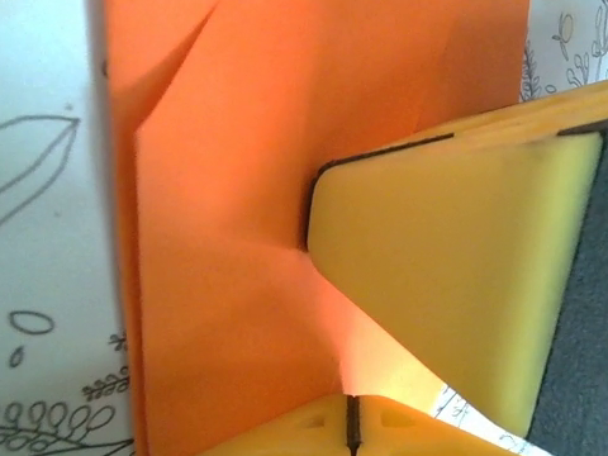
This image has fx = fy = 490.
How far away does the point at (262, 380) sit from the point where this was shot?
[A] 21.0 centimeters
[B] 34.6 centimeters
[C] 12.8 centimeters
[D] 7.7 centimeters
D
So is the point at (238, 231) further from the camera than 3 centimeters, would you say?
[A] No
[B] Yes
B
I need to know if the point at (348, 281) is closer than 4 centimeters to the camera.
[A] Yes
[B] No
B
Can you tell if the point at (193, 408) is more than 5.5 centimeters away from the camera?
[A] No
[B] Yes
B
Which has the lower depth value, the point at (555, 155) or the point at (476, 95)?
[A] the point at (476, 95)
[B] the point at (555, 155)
B
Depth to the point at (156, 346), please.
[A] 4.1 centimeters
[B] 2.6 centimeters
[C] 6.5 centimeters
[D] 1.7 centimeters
C
